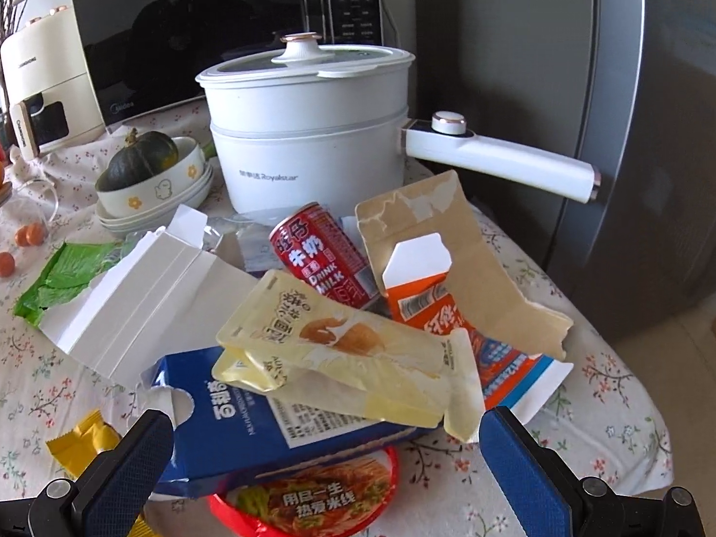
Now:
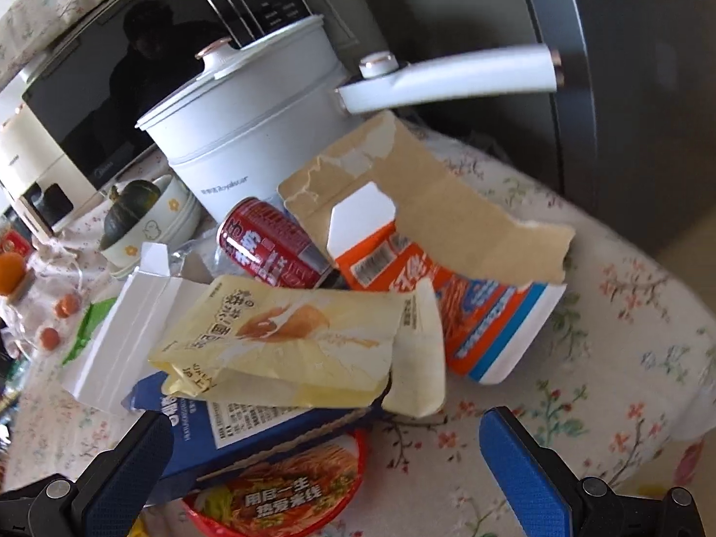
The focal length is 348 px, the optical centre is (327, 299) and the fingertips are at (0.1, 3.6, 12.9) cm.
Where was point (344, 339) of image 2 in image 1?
[410, 366]
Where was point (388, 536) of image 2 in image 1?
out of view
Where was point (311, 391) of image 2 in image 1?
[382, 406]
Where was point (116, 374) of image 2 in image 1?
[126, 337]
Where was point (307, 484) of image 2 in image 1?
[341, 489]
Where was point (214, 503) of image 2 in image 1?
[249, 500]
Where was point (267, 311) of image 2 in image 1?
[323, 320]
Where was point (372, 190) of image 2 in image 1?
[437, 241]
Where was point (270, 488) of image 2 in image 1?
[305, 490]
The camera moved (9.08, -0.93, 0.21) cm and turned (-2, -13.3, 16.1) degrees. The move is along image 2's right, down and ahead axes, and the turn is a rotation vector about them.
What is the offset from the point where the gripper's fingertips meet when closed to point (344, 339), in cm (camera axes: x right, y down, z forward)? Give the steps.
Match in image 1: (410, 366)
Lens distortion: small
Without the rotation = (410, 366) rotated by (2, 13.3, -16.1) degrees = (516, 319)
Shift in x = 516 - 344 = 172 px
Pixels from centre = 516 - 327 = 189 px
Depth = (focal length * move right - pixels from centre * move ahead) / shift = (348 * 9.08 - 189 * 0.21) / 172 = (3159.84 - 39.69) / 172 = 3120.15 / 172 = 18.1 cm
Right of the camera = (x - centre x) * depth / focal length = (344 - 327) * 18.1 / 348 = 0.9 cm
Down from the camera = (y - centre y) * depth / focal length = (339 - 299) * 18.1 / 348 = 2.1 cm
Offset = (right, down, depth) - fingertips = (0.9, 2.1, 18.1) - (0.1, 3.6, 12.9) = (0.8, -1.5, 5.2) cm
Is that point where the fingertips would close? no
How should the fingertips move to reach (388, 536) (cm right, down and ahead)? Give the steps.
Match in image 1: out of view, so can't triangulate
Depth by eye: about 14.8 cm
Right of the camera: about 3.2 cm
Down from the camera: about 12.4 cm
Offset = (right, down, depth) - fingertips = (3.2, 12.4, 14.8) - (0.1, 3.6, 12.9) = (3.1, 8.8, 1.9) cm
Is that point where the fingertips would close? no
